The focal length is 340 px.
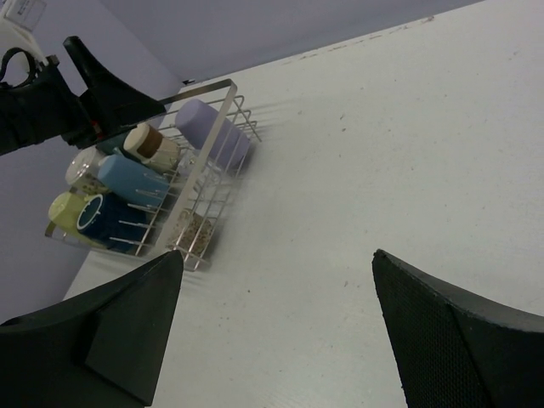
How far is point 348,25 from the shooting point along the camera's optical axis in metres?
0.61

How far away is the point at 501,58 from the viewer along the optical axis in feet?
1.30

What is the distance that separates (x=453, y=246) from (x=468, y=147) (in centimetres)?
11.9

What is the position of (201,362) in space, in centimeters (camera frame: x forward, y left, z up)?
(43.2, 10.1, -19.9)

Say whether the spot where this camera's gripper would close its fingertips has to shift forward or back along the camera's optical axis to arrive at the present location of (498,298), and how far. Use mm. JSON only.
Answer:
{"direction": "forward", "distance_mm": 138}

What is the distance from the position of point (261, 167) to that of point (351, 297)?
0.28 meters

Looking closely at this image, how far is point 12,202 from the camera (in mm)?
681

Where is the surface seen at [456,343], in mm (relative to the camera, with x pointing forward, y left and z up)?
(78, -42, -32)

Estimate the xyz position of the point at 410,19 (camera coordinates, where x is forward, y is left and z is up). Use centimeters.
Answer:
(54.7, -21.7, 31.5)

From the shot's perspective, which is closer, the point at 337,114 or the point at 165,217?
the point at 337,114

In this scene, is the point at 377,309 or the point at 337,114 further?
the point at 337,114

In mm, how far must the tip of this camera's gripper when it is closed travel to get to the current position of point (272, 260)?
302

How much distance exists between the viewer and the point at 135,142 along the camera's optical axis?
61.7 centimetres

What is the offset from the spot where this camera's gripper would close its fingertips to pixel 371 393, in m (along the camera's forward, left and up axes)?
(0.157, -0.087, -0.153)

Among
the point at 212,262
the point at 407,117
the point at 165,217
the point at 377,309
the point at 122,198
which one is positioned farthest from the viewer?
the point at 165,217

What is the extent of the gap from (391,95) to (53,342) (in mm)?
488

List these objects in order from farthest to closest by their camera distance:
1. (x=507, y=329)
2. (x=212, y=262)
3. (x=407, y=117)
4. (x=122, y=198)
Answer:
(x=122, y=198) → (x=212, y=262) → (x=407, y=117) → (x=507, y=329)

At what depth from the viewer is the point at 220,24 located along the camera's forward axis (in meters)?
0.72

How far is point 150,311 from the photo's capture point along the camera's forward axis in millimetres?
111

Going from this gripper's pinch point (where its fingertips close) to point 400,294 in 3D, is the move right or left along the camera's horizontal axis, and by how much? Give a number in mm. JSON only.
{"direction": "right", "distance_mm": 43}

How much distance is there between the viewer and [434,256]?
334mm

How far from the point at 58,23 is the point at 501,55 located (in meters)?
0.85

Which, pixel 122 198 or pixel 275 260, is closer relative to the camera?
pixel 275 260

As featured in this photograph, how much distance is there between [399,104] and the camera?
45.2 centimetres

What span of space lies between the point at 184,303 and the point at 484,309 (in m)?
0.48

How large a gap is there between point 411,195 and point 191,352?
0.35 metres

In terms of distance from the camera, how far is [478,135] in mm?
367
